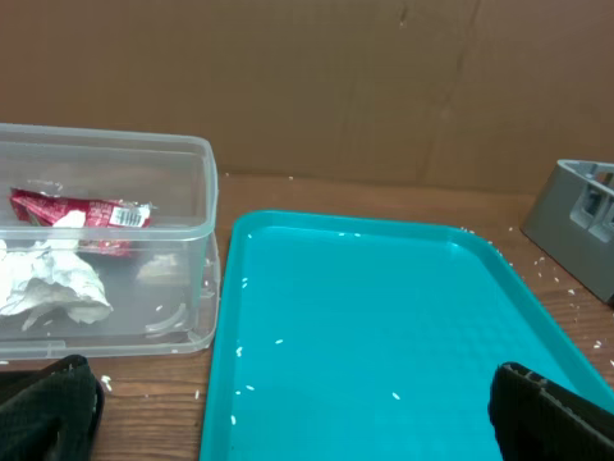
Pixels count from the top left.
Please verify whether the lens is less than 36 cm from pixel (443, 217).
=> No
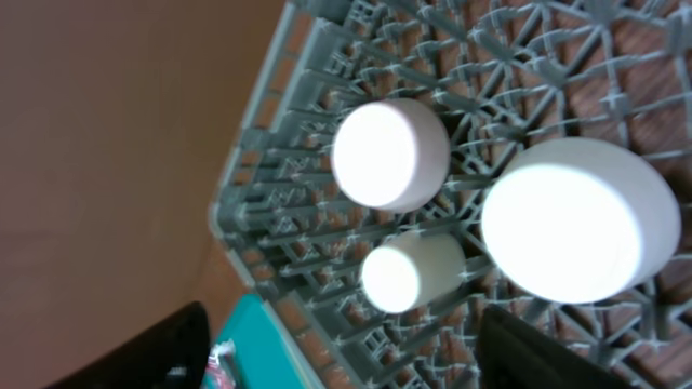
Please verify whether the lens is less than 20 cm from pixel (439, 71).
=> No
